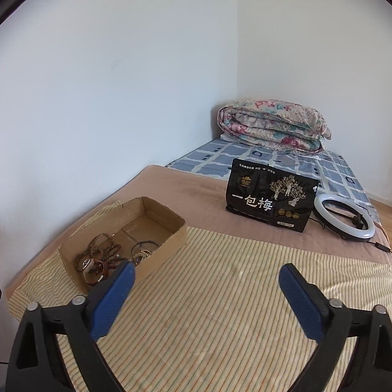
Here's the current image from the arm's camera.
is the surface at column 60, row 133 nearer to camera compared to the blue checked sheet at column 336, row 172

Yes.

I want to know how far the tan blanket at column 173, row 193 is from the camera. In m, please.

Roughly 0.608m from the viewpoint.

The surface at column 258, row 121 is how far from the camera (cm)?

105.6cm from the camera.

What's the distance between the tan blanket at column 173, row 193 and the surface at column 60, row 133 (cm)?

I get 40.5cm.

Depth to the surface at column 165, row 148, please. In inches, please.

The depth is 32.9in.

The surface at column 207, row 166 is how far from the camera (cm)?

That's 83.0cm.

